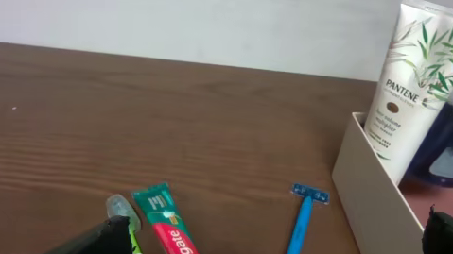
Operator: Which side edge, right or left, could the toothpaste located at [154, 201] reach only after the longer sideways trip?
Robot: right
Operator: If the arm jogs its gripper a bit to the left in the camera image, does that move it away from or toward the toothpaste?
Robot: toward
